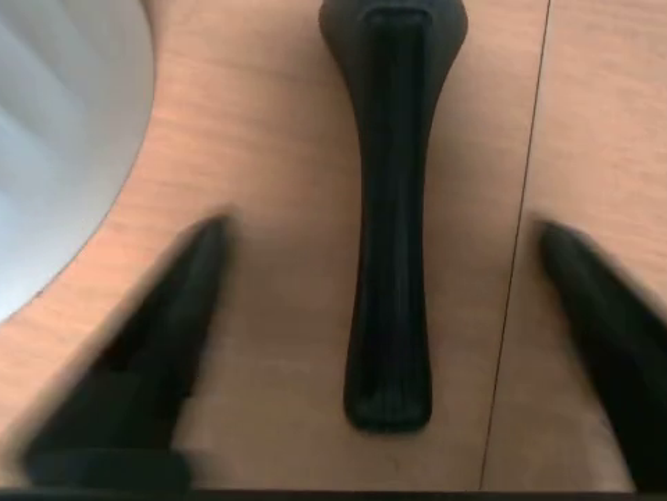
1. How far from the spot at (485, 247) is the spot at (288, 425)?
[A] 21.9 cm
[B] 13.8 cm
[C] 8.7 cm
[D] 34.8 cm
[C]
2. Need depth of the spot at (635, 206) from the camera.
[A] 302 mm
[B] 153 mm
[B]
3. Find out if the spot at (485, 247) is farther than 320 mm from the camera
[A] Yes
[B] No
[B]
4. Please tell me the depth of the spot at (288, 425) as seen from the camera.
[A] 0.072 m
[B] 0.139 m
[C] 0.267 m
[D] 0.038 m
[B]
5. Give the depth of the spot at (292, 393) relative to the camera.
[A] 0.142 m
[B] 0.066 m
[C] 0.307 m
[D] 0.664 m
[A]
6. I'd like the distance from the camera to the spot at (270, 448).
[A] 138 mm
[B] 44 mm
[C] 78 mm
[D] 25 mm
[A]
